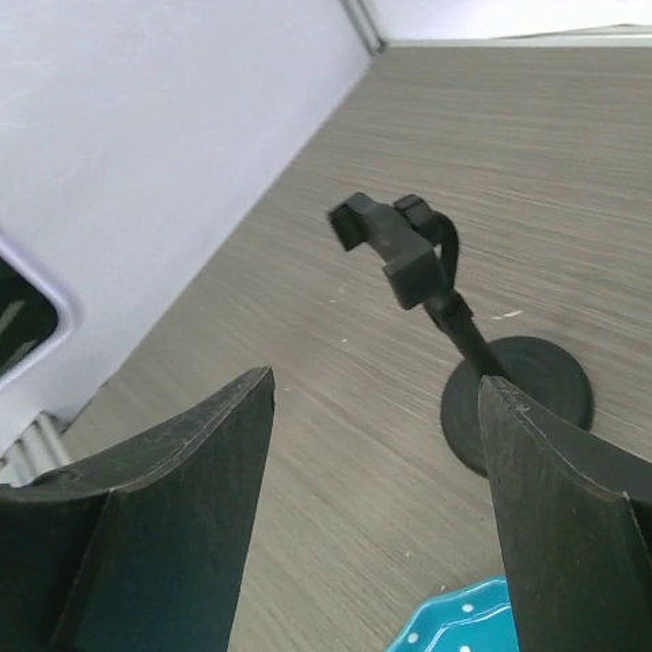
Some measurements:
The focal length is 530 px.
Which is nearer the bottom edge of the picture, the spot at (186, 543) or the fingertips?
The spot at (186, 543) is closer to the bottom edge than the fingertips.
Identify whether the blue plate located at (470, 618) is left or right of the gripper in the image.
Easy: right.
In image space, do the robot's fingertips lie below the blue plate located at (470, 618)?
No.
